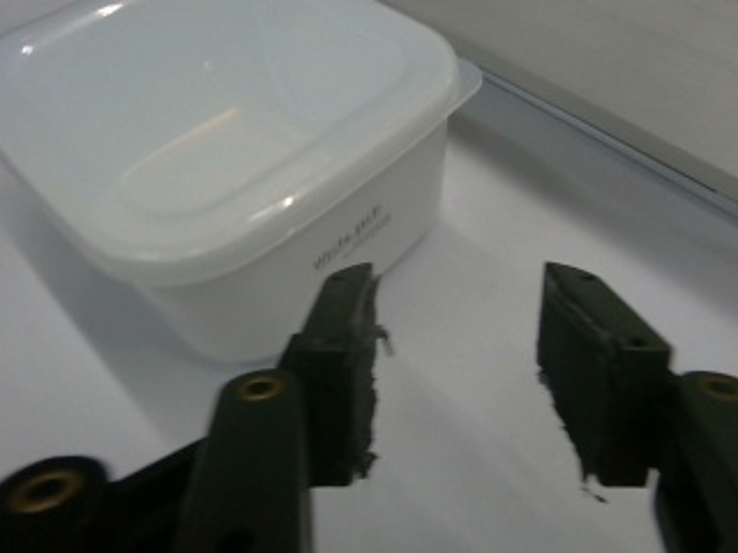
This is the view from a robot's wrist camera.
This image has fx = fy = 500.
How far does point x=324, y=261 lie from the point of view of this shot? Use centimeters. 14.9 cm
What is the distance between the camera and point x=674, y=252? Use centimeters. 17.8 cm
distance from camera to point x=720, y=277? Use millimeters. 170 mm
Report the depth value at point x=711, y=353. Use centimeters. 15.5 cm
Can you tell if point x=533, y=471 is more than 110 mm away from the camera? yes
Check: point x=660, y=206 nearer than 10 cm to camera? no
